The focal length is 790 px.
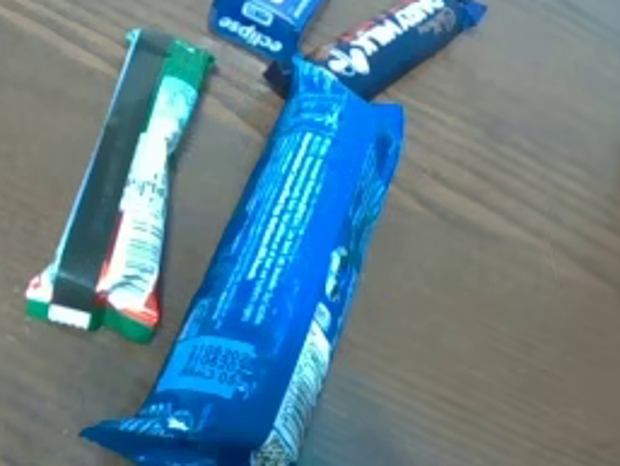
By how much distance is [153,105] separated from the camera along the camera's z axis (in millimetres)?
273

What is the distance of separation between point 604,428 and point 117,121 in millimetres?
202

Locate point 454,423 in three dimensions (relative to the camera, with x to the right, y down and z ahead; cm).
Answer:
(4.7, 6.3, 26.2)

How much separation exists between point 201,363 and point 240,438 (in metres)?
0.021

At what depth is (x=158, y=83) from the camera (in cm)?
28.0

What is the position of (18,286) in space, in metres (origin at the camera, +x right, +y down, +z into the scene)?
(-0.090, 0.016, 0.233)

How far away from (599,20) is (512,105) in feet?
0.433

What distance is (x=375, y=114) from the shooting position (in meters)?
0.281

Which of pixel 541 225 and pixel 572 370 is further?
pixel 541 225

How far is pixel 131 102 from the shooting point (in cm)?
27.3

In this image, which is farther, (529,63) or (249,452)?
(529,63)

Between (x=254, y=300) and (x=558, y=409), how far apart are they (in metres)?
0.134

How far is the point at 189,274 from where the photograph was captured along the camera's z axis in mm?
258

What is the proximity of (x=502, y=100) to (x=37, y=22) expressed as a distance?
0.221 metres

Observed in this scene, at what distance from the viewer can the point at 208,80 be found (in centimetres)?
32.2

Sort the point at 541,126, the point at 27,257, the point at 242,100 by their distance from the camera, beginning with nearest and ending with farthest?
the point at 27,257 < the point at 242,100 < the point at 541,126

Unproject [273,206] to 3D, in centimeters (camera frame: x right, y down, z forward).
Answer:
(-1.1, -0.8, 23.4)

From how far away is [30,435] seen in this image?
0.678 feet

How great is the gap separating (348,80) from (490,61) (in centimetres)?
11.4

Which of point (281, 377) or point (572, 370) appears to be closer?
point (281, 377)

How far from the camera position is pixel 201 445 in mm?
188

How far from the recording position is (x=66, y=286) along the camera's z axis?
22.6cm

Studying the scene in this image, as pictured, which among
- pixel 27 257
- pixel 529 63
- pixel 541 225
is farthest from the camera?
pixel 529 63
